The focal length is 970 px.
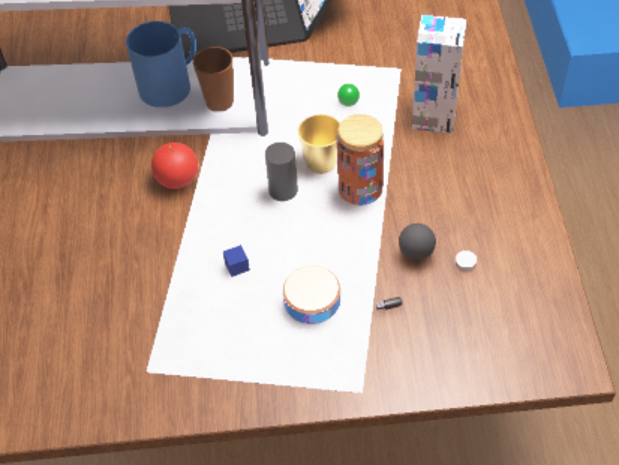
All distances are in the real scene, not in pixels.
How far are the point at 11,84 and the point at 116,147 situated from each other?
24.2 centimetres

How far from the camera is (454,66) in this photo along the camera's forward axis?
4.949 feet

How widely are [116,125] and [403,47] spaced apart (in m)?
0.534

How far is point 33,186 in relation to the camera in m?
1.592

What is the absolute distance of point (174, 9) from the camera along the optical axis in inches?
72.05

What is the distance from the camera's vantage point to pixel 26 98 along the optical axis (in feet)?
5.568

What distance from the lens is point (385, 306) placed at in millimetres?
1408

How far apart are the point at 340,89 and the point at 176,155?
314mm

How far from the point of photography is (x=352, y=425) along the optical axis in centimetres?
132.6

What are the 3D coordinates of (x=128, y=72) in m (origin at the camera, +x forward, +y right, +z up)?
(1.726, -0.319, 0.281)

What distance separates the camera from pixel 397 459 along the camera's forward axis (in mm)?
2127

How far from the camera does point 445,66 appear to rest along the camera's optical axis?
1.512 m

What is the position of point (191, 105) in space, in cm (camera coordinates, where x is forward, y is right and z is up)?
(167.0, -20.2, 21.7)

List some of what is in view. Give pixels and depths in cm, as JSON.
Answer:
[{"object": "mug", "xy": [164, 71], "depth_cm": 160.8}, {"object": "can", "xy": [312, 294], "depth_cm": 139.6}, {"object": "cube", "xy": [236, 260], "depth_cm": 144.5}, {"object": "cup", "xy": [319, 134], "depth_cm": 158.5}]
